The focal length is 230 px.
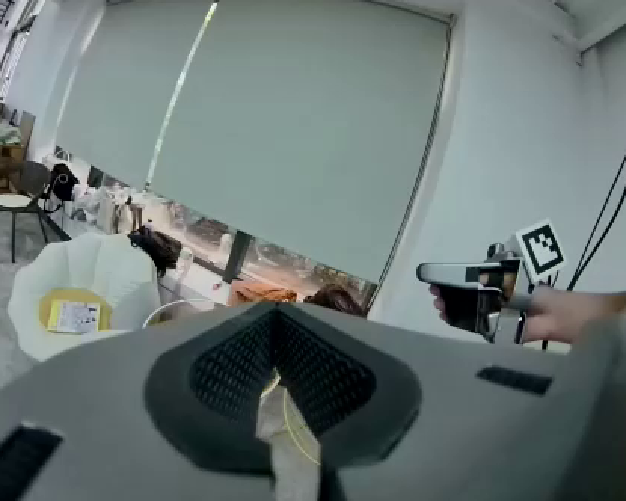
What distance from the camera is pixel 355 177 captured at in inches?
49.17

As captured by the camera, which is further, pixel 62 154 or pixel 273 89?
pixel 62 154

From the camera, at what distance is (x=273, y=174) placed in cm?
127.2

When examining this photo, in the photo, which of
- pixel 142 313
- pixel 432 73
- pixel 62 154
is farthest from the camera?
pixel 62 154

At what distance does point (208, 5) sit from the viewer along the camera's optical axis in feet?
3.253

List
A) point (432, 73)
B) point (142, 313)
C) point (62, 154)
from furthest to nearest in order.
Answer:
1. point (62, 154)
2. point (432, 73)
3. point (142, 313)

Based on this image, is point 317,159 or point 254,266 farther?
point 254,266

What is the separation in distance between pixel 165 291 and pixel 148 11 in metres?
2.506

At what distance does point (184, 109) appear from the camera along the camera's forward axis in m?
1.212

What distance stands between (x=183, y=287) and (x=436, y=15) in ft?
7.890

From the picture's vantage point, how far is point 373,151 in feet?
3.973

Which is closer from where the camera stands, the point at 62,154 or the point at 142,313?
the point at 142,313

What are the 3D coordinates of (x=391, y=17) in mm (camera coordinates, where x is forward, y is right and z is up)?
(986, 594, 1448)

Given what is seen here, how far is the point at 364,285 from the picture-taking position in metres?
1.595

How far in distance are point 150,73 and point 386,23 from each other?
183.4cm

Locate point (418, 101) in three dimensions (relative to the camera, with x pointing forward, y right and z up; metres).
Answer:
(1.127, 0.662, 0.834)

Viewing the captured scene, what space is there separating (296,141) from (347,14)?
3.177 ft

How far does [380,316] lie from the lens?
4.020 feet

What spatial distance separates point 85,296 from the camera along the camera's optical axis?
92.2 centimetres

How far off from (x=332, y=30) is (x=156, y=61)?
4.646ft

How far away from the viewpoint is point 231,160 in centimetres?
127.1

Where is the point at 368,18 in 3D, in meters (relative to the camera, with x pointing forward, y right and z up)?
(0.998, 0.438, 1.440)

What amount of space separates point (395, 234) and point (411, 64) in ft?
3.435
